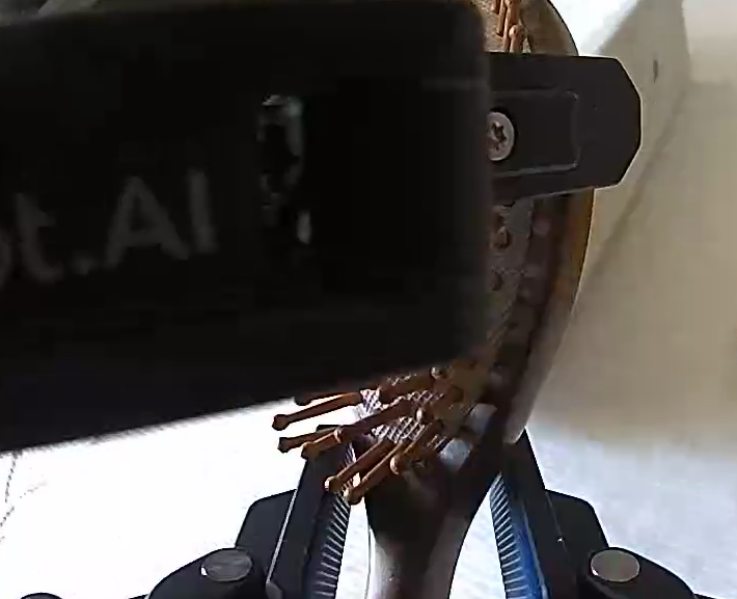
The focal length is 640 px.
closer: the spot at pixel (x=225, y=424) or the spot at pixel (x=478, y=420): spot at pixel (x=478, y=420)
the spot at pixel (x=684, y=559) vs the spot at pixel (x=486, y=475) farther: spot at pixel (x=684, y=559)
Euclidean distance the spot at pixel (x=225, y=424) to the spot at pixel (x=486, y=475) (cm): 31.4
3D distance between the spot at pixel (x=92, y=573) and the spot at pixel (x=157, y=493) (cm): 7.1
